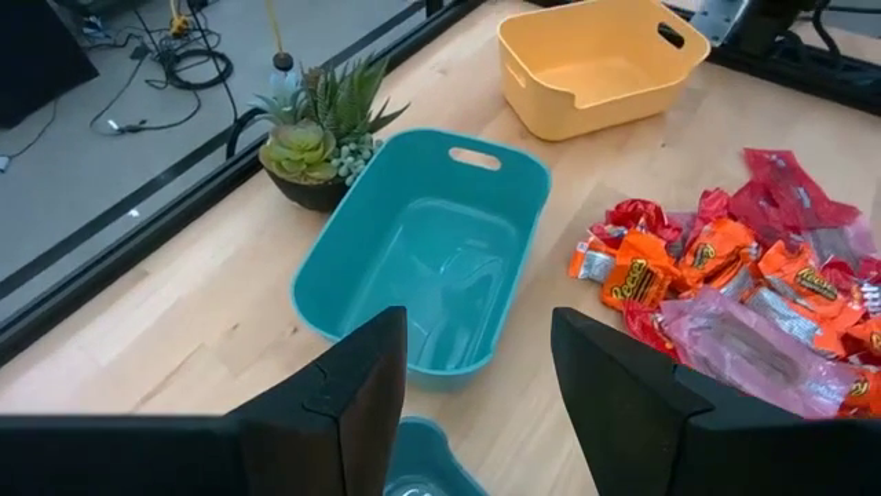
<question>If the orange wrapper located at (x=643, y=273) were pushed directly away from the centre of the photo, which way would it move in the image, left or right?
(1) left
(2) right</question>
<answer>2</answer>
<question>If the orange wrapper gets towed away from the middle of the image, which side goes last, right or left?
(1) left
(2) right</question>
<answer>1</answer>
